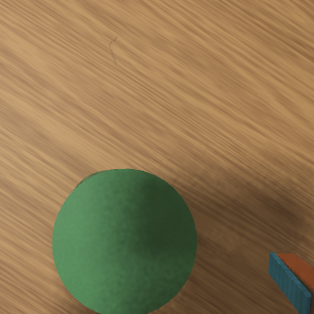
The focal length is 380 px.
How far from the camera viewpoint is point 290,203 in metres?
0.192

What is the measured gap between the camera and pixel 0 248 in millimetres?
166

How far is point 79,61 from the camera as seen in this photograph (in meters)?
0.176

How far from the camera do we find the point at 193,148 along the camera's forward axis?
18.5 cm

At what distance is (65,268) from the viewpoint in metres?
0.102

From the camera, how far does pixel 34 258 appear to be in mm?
169

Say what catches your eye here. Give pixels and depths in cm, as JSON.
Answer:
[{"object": "cylinder", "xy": [124, 242], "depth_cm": 10.5}]

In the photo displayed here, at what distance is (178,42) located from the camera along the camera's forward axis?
0.608ft
